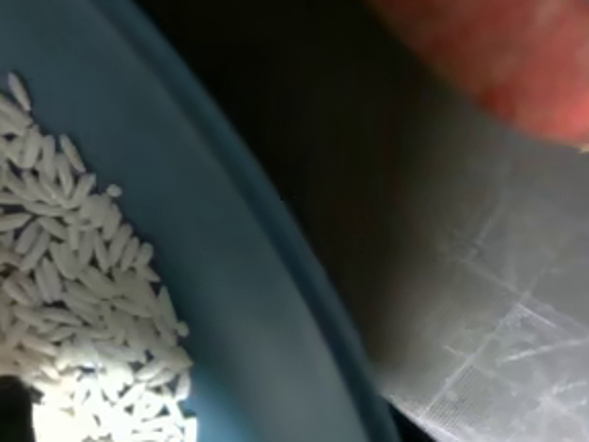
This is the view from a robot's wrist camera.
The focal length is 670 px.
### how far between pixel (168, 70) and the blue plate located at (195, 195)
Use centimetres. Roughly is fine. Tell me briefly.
The distance is about 2 cm.

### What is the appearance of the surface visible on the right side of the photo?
It is a grey, somewhat shiny surface marked with scratches.

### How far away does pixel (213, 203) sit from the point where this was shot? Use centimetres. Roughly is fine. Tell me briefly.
The camera is 9 cm from pixel (213, 203).

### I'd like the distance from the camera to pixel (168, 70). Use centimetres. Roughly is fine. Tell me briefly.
Roughly 9 cm from the viewpoint.

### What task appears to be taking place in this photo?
The task appears to involve handling the small white grains held in a blue dish.

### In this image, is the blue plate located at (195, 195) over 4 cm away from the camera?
yes

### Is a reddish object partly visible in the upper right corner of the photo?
Yes, it is.

